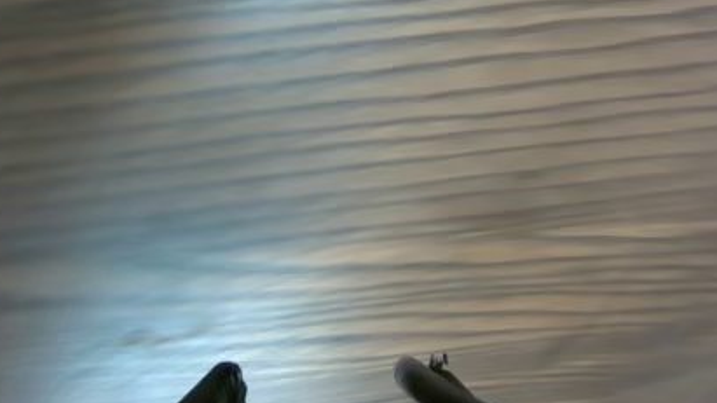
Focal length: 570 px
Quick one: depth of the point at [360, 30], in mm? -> It's about 174 mm away.
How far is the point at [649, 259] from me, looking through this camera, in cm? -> The camera is 25.0 cm from the point at [649, 259].
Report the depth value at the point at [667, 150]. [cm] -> 23.0 cm.
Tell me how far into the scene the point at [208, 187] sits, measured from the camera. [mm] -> Roughly 178 mm.
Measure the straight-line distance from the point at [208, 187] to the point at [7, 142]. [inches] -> Close to 2.3 in.
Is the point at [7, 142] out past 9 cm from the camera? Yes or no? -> yes
